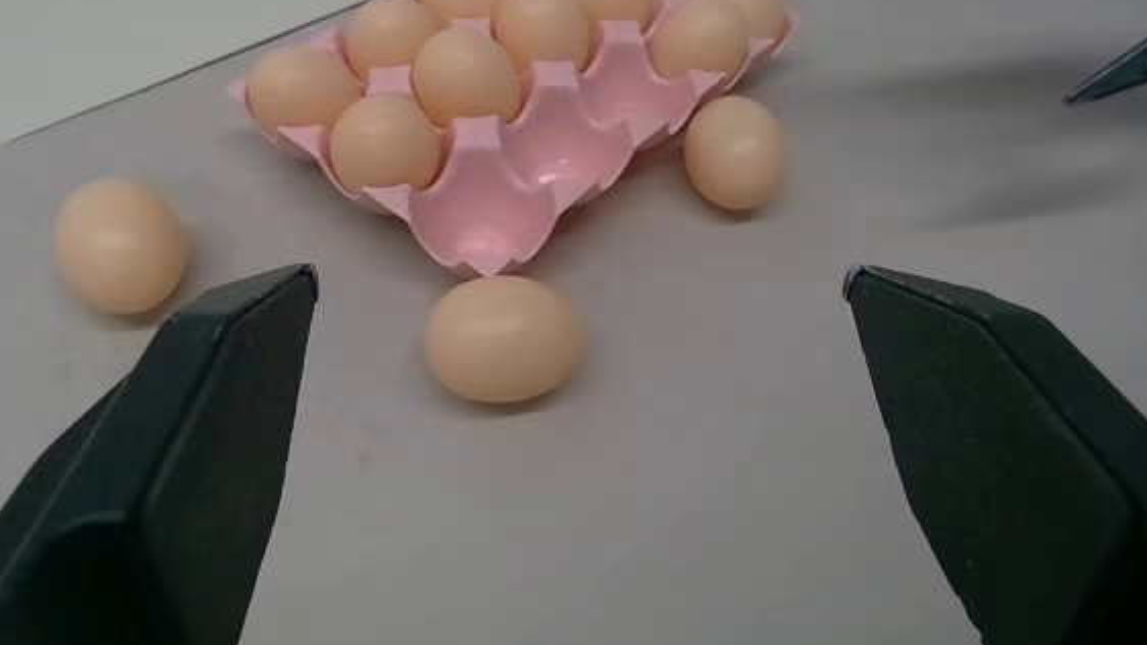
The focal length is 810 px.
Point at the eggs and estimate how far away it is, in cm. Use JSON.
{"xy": [501, 335], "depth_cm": 22.4}
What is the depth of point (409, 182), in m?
0.273
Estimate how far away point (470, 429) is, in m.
0.232
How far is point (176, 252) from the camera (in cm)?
25.5
